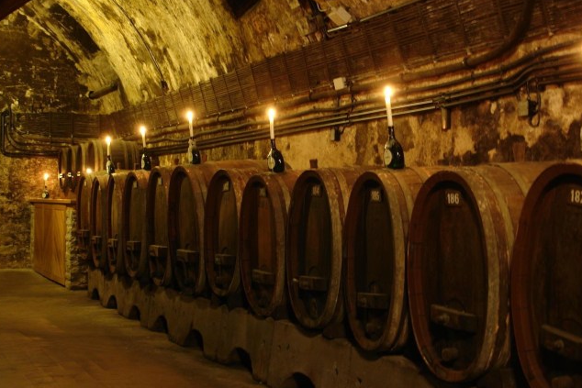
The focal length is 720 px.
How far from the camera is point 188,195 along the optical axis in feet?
19.4

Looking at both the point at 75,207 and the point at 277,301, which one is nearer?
the point at 277,301

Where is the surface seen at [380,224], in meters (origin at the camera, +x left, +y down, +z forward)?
(-0.47, 0.16, 3.76)

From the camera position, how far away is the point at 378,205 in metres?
3.76

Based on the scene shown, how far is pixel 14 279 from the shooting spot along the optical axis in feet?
34.8

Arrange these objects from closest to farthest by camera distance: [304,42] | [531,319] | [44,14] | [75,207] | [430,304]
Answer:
1. [531,319]
2. [430,304]
3. [304,42]
4. [75,207]
5. [44,14]

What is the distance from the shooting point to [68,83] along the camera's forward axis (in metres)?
12.6

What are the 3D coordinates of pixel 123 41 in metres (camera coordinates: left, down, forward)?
(2.39, -2.17, 10.29)

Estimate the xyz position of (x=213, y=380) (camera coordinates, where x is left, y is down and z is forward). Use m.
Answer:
(0.53, 1.27, 4.91)

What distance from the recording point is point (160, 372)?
5.05 meters

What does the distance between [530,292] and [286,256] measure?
190 centimetres

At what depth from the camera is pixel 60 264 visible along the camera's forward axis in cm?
992

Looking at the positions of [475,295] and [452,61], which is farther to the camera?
[452,61]

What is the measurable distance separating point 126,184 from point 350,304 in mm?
3840

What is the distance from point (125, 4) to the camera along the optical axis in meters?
9.26

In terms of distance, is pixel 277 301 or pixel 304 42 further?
pixel 304 42

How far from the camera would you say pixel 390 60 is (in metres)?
5.34

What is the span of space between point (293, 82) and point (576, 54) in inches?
126

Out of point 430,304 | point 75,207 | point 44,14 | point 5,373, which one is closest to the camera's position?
point 430,304

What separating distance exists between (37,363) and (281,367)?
1.90 meters

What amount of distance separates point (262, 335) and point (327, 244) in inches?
40.6

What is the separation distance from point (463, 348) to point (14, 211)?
10.4 m

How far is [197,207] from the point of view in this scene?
5.55 m
